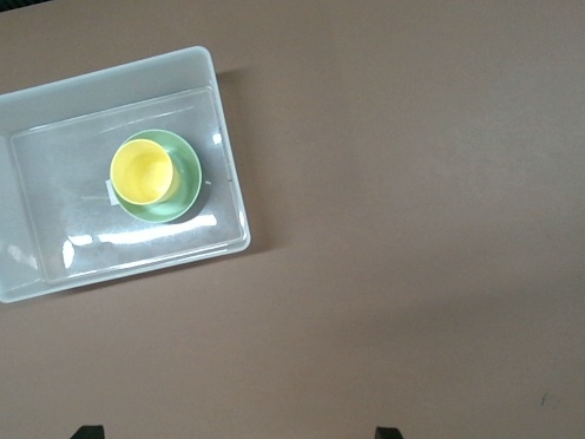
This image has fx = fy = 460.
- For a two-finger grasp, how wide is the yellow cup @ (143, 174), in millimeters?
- About 76 millimeters across.
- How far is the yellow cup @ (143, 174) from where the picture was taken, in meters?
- Its depth is about 0.561 meters.
